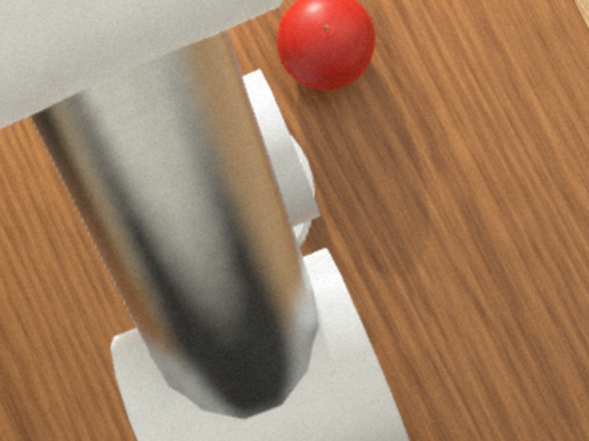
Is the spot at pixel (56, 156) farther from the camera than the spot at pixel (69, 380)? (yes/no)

no

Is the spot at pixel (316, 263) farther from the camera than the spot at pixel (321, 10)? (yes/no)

no

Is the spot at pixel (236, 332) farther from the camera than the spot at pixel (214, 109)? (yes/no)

yes

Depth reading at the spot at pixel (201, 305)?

47.8 cm

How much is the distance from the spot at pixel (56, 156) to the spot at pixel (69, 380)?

52.4 cm

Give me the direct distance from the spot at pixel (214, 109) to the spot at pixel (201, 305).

8.8 cm

